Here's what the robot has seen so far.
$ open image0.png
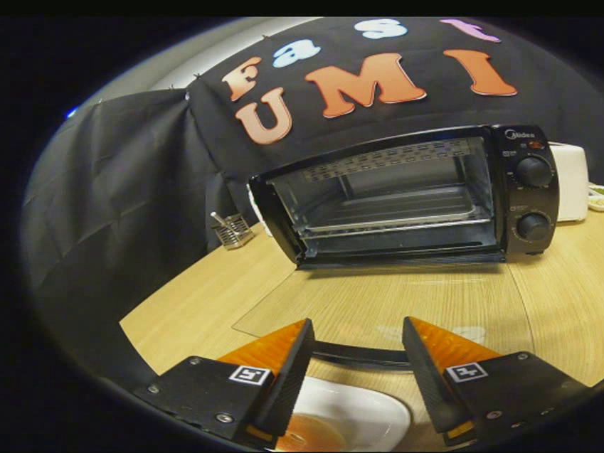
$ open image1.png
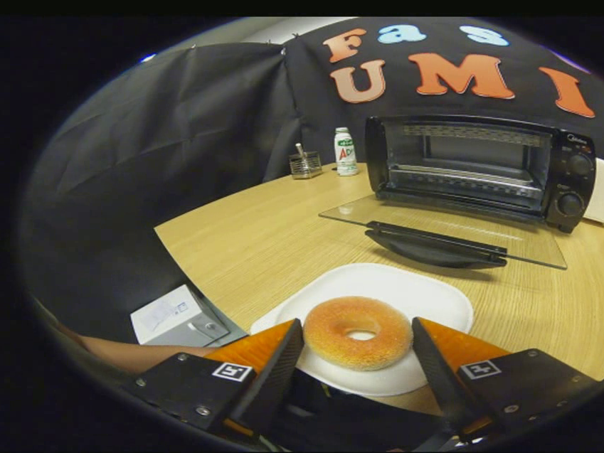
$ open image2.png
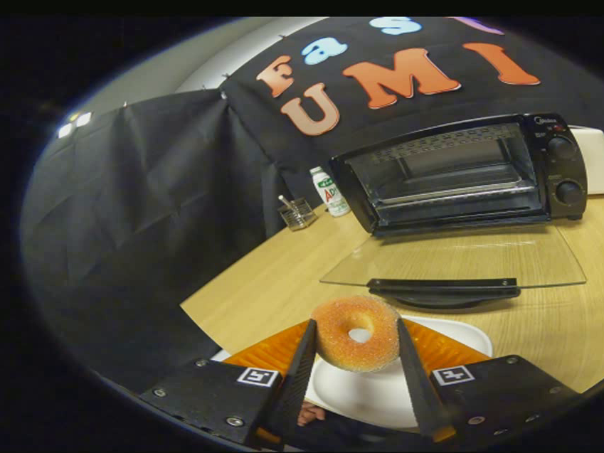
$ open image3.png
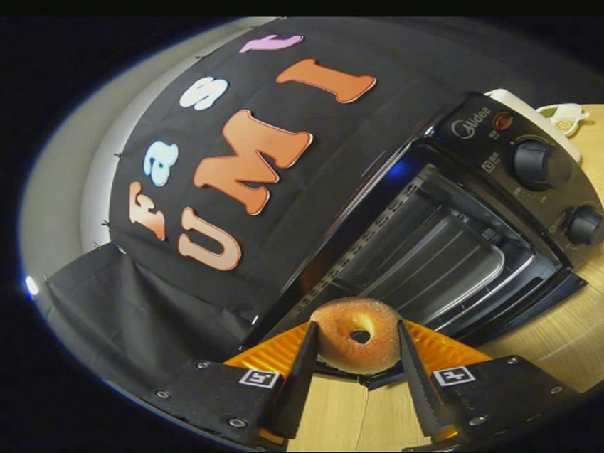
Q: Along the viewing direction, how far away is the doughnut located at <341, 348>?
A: around 117 mm
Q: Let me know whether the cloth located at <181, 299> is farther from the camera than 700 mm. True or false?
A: true
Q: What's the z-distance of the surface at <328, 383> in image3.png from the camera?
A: around 367 mm
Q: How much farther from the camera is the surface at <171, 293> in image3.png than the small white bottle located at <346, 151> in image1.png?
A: 414 mm
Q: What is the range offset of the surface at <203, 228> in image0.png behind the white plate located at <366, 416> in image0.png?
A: around 1098 mm
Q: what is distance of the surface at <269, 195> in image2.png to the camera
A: around 1340 mm
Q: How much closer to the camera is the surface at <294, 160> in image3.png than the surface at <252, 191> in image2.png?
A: 557 mm
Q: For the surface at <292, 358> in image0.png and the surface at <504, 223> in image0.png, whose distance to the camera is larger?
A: the surface at <504, 223> in image0.png
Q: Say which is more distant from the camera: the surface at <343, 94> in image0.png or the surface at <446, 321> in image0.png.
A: the surface at <343, 94> in image0.png
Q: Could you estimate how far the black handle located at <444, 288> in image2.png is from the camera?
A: around 167 mm
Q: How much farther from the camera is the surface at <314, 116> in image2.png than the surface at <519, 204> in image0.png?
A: 855 mm
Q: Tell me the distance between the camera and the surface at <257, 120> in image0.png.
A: around 979 mm
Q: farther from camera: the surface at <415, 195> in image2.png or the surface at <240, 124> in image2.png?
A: the surface at <240, 124> in image2.png
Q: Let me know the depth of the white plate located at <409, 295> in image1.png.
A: around 176 mm
